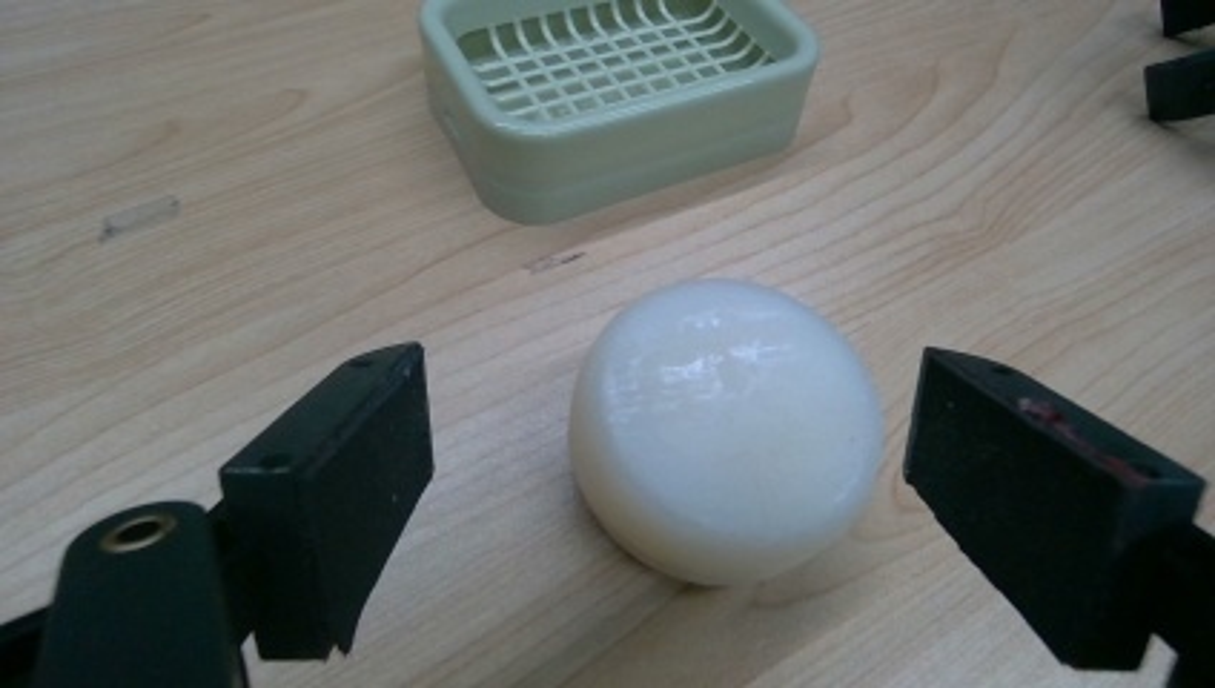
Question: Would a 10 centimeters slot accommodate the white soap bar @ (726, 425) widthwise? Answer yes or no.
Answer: yes

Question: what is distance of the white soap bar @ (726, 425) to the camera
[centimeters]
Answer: approximately 12.1 centimeters

